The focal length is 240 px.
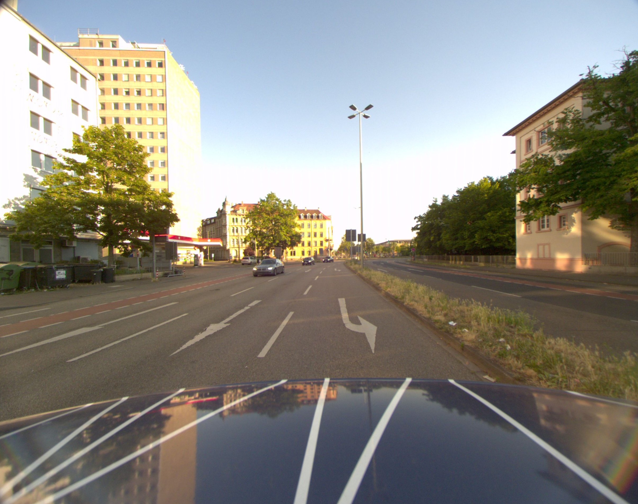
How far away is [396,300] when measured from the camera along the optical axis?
25.1 feet

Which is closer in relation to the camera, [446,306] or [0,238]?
[446,306]

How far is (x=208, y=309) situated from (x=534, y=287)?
1439 centimetres

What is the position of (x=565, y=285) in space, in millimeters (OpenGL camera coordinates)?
(12507, -1728, -11742)

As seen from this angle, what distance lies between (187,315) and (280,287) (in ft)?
19.7

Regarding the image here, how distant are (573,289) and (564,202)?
29.3 ft

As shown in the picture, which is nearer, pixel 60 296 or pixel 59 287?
pixel 60 296

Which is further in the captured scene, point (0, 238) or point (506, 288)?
point (0, 238)

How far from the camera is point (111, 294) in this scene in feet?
44.6

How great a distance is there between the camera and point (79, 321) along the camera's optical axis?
7.23m

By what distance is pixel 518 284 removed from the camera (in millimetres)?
12251

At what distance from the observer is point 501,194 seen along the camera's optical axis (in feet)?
95.0

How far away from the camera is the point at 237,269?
109 ft

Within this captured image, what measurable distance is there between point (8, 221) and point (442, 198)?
166ft

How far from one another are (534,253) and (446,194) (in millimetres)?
25965

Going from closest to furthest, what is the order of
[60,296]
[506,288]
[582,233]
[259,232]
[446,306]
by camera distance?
[446,306], [506,288], [60,296], [582,233], [259,232]

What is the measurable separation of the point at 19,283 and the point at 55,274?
1289 millimetres

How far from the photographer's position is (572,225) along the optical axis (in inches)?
651

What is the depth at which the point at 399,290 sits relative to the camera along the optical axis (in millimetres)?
9277

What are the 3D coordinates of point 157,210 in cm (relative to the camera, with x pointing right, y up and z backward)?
(-1261, 321, -1954)

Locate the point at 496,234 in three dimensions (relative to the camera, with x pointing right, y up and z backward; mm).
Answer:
(19965, 1959, -26446)

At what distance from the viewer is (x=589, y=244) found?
52.2 ft

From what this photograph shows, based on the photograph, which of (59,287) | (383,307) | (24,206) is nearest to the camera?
(383,307)
